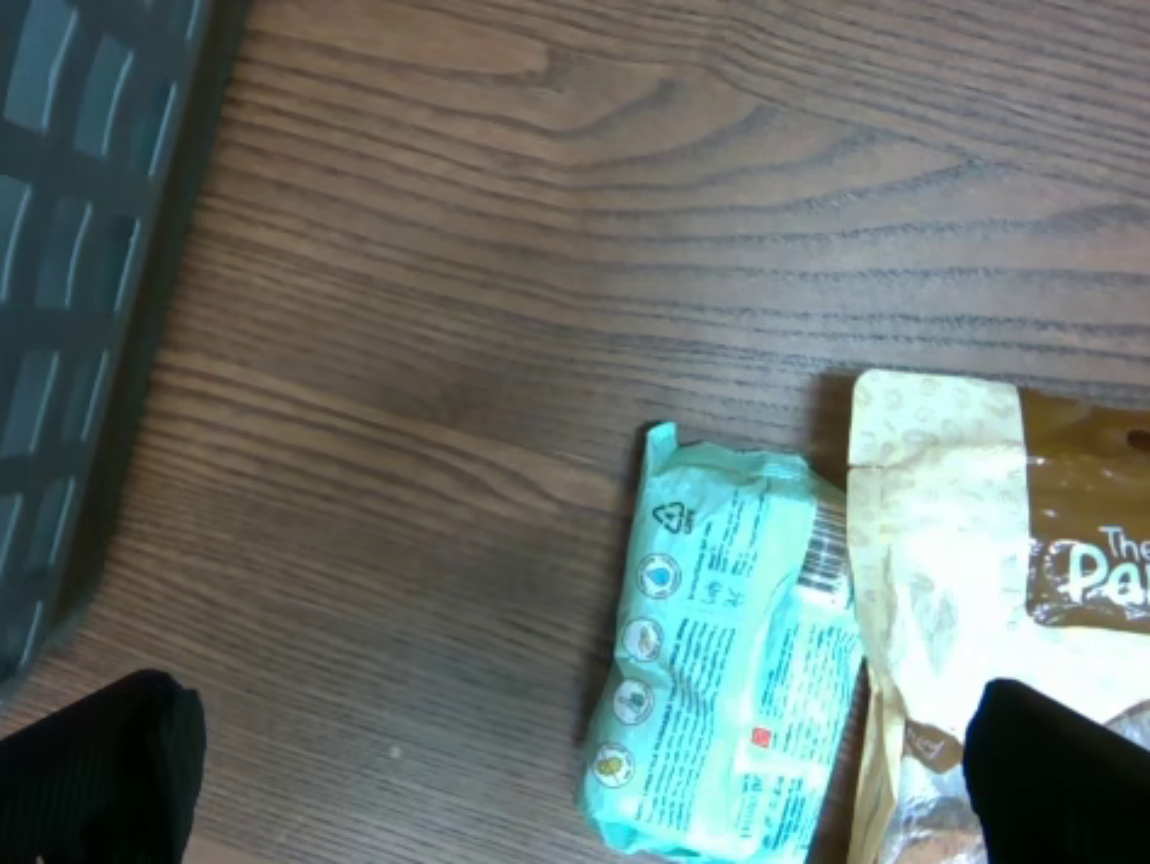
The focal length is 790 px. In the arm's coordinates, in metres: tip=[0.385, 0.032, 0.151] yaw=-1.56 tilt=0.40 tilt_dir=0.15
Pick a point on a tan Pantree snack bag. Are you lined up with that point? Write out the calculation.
Tan Pantree snack bag: pixel (1100, 547)
Going straight down, the gripper lands at: (598, 517)
Offset right in the image ≈ 0.125 m
Offset up in the image ≈ 0.004 m
Image right, in the arm's axes = (cos(yaw), sin(yaw)) = (cos(-1.56), sin(-1.56)) = (0.011, -1.000)
Image up, in the arm's axes = (-sin(yaw), cos(yaw)) = (1.000, 0.011)
Move = offset right × image right + offset up × image up = 0.125 × (0.011, -1.000) + 0.004 × (1.000, 0.011) = (0.005, -0.125) m
New position = tip + move = (0.385, 0.032) + (0.005, -0.125) = (0.390, -0.093) m
Length of the move = √(0.005² + (-0.125)²) = 0.125 m
Lined up (within 0.02 m)? 0.125 ≥ 0.02, so no
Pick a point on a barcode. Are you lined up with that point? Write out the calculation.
Barcode: pixel (821, 578)
Going straight down, the gripper lands at: (598, 517)
Offset right in the image ≈ 0.065 m
Offset up in the image ≈ -0.013 m
Image right, in the arm's axes = (cos(yaw), sin(yaw)) = (cos(-1.56), sin(-1.56)) = (0.011, -1.000)
Image up, in the arm's axes = (-sin(yaw), cos(yaw)) = (1.000, 0.011)
Move = offset right × image right + offset up × image up = 0.065 × (0.011, -1.000) + (-0.013) × (1.000, 0.011) = (-0.012, -0.065) m
New position = tip + move = (0.385, 0.032) + (-0.012, -0.065) = (0.373, -0.033) m
Length of the move = √((-0.012)² + (-0.065)²) = 0.066 m
Lined up (within 0.02 m)? 0.066 ≥ 0.02, so no
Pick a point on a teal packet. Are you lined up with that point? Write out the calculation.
Teal packet: pixel (724, 707)
Going straight down, the gripper lands at: (598, 517)
Offset right in the image ≈ 0.037 m
Offset up in the image ≈ -0.050 m
Image right, in the arm's axes = (cos(yaw), sin(yaw)) = (cos(-1.56), sin(-1.56)) = (0.011, -1.000)
Image up, in the arm's axes = (-sin(yaw), cos(yaw)) = (1.000, 0.011)
Move = offset right × image right + offset up × image up = 0.037 × (0.011, -1.000) + (-0.050) × (1.000, 0.011) = (-0.050, -0.038) m
New position = tip + move = (0.385, 0.032) + (-0.050, -0.038) = (0.335, -0.006) m
Length of the move = √((-0.050)² + (-0.038)²) = 0.063 m
Lined up (within 0.02 m)? 0.063 ≥ 0.02, so no
